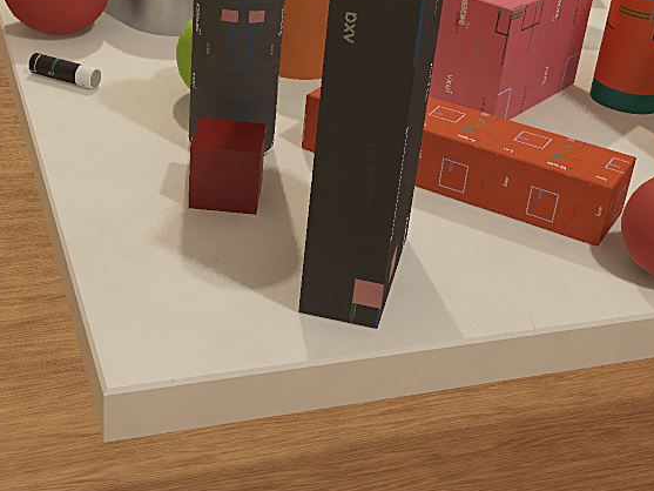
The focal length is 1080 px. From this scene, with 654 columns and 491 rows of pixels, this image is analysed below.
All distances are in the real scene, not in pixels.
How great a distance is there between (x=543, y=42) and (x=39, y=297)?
1.026m

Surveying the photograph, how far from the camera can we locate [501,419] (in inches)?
56.48

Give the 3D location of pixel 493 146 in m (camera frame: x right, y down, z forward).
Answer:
(0.095, -0.057, 0.619)

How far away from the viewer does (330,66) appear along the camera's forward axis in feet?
1.498

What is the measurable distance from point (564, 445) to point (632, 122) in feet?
2.395

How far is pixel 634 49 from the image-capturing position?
0.756 m

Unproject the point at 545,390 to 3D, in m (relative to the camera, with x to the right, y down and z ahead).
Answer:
(0.300, 0.199, 1.498)

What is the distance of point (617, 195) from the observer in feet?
1.993

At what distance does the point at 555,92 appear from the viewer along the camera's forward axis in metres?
0.795

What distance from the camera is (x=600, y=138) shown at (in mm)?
737

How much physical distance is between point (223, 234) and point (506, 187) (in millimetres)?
165

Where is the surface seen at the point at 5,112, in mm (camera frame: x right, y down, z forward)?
(-632, -262, 2095)

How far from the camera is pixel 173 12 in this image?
818mm

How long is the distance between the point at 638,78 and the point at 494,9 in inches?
5.33

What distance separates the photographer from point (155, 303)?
20.38 inches

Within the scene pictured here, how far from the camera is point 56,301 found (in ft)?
5.135
